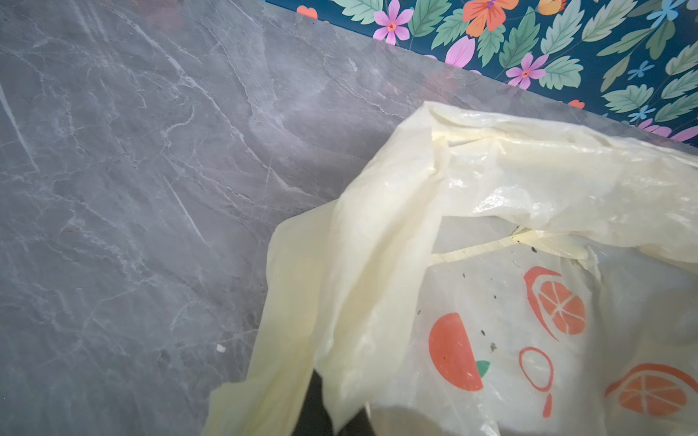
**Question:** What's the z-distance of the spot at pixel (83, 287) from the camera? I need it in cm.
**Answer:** 15.3 centimeters, roughly.

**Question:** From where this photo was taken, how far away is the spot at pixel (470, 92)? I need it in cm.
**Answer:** It's about 36.1 centimeters away.

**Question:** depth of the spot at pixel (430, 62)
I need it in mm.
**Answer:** Depth: 370 millimeters.

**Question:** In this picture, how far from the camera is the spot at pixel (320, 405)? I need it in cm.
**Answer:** It's roughly 6.4 centimeters from the lens.

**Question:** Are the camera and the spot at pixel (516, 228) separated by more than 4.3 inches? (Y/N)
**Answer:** Y

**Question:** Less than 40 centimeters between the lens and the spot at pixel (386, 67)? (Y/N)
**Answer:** Y

